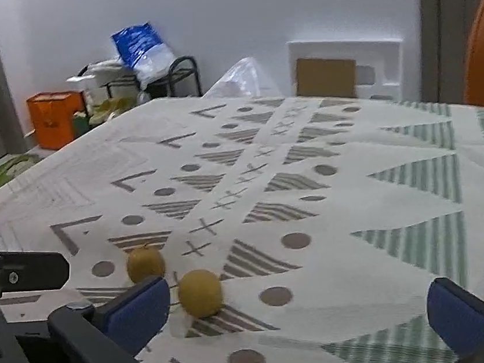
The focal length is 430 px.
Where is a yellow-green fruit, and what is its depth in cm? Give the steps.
Location: (199, 287)
Endpoints: (200, 269), (200, 318)
Apparent size = 318 - 269 = 49 px
Physical size: about 2.7 cm
Distance from the camera = focal length * physical size / apparent size = 430 * 2.7 / 49 = 23.7 cm
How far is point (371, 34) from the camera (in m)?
1.612
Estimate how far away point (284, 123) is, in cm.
45.8
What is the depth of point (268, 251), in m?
0.272
